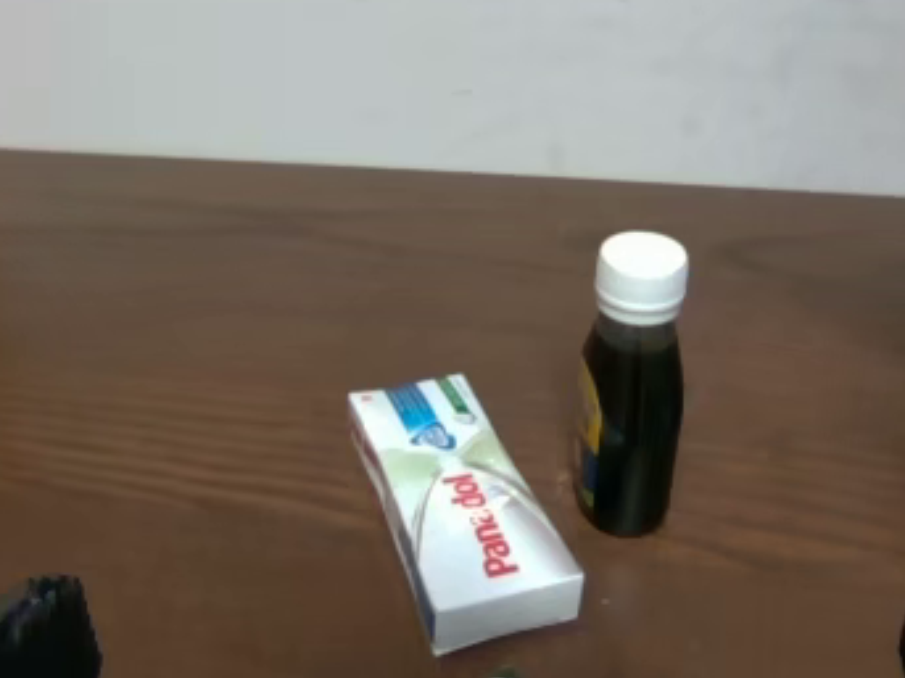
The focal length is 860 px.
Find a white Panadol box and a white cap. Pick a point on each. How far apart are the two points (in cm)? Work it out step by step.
White Panadol box: at (486, 560), depth ≈ 27.6 cm
White cap: at (645, 259), depth ≈ 27.6 cm
Difference across the image ≈ 10.9 cm
Depth difference = 27.6 − 27.6 = 0.0 cm
Total distance = √(difference across the image² + depth difference²) = √(10.9² + 0.0²) = 10.9 cm
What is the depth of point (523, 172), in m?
0.602
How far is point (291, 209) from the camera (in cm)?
57.1
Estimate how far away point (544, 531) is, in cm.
29.1
